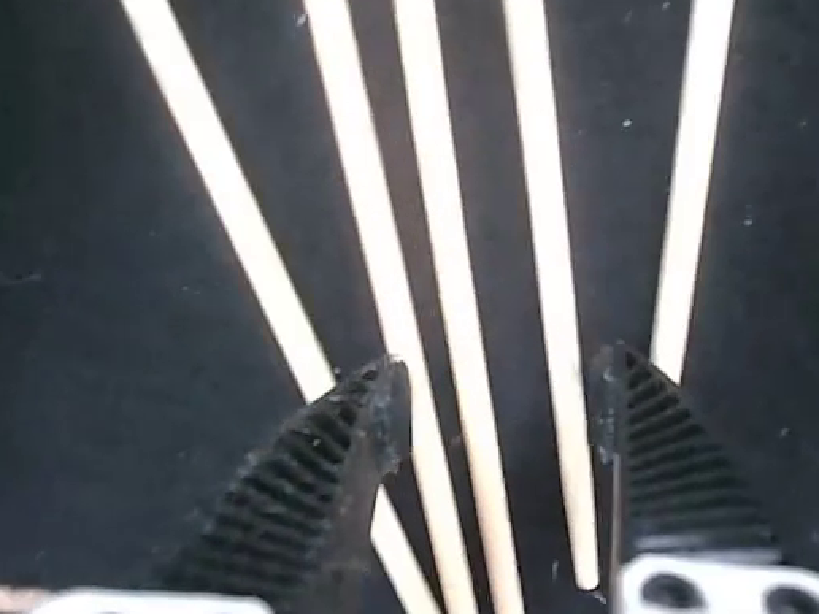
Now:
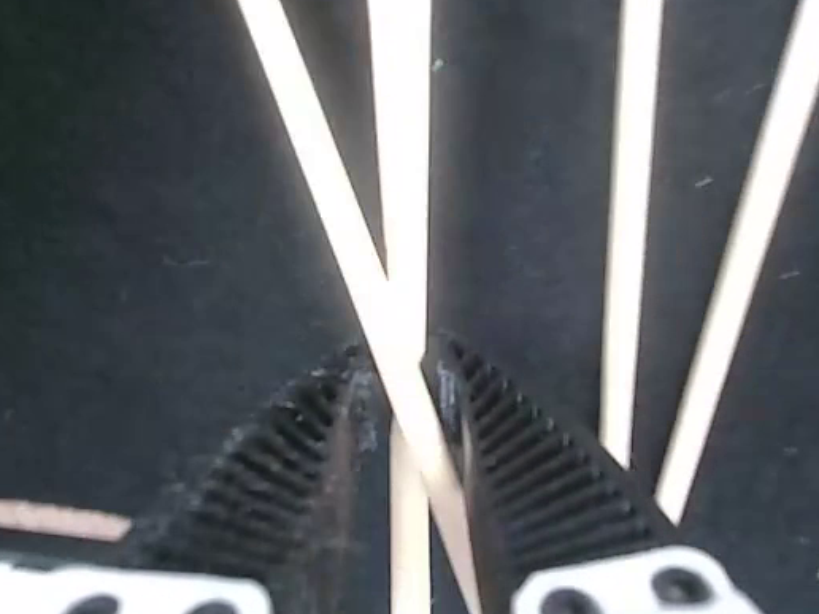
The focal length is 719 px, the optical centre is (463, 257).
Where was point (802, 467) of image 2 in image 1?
[803, 452]
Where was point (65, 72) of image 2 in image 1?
out of view
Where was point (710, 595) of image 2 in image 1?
on the gripper
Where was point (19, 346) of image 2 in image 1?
out of view
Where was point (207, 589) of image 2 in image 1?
on the gripper
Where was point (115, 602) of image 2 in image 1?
on the gripper
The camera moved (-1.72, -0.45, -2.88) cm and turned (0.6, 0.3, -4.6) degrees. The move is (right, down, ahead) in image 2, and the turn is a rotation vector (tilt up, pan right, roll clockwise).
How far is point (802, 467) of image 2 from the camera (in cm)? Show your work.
In image 1: (803, 452)
Lens distortion: small
Corrected for the turn = (803, 452) rotated by (-0.6, -0.3, 4.6) degrees = (782, 486)
Shift in x = 782 - 802 = -20 px
Pixels from centre = 782 - 463 = 319 px
Depth = (focal length * move right - pixels from centre * move ahead) / shift = (719 * (-1.72) - 319 * (-2.88)) / (-20) = (-1236.68 - (-918.72)) / (-20) = -317.96 / (-20) = 15.9 cm
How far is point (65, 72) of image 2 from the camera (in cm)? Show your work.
In image 1: out of view, so can't triangulate
Estimated depth ≈ 12.3 cm
